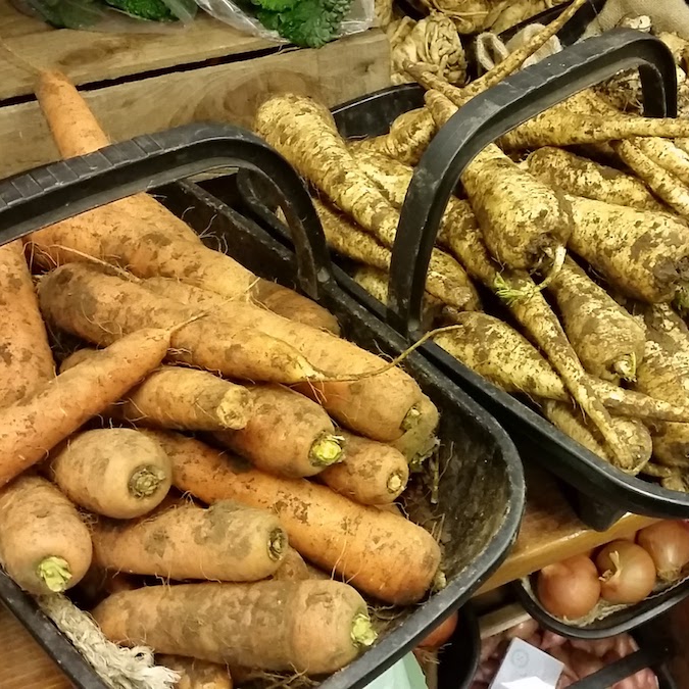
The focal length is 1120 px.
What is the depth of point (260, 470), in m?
0.662
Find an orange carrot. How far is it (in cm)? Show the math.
Pixel: (317, 523)
Edge pixels: (146, 432), (433, 579)
Apparent size = √((433 - 146)² + (579 - 432)²) = 322 px
True size ≈ 18.6 cm
Depth = focal length × true size / apparent size = 1120 × 18.6 / 322 = 64.7 cm
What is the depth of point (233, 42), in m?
0.975
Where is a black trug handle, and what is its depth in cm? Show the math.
Pixel: (500, 121)
Edge pixels: (388, 296), (638, 31)
Apparent size = √((638 - 388)² + (296 - 31)²) = 364 px
True size ≈ 21.7 cm
Depth = focal length × true size / apparent size = 1120 × 21.7 / 364 = 66.8 cm
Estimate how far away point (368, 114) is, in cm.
98.9
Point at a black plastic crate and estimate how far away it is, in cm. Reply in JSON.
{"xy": [590, 476], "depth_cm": 66.6}
